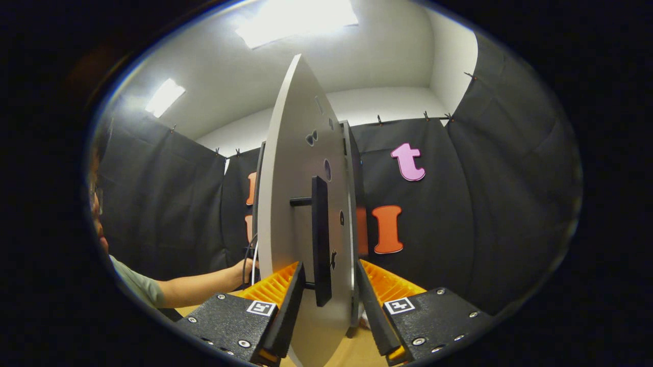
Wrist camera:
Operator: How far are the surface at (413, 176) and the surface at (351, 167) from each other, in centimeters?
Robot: Roughly 48.9cm.
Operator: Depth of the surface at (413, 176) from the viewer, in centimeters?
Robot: Roughly 73.9cm from the viewpoint.
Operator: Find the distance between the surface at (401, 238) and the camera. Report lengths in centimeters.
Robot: The camera is 67.2cm from the surface at (401, 238).
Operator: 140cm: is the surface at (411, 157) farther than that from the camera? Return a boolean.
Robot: False
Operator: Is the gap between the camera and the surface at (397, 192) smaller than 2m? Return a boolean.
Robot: True
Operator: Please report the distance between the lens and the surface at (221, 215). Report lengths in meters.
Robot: That's 1.056m.
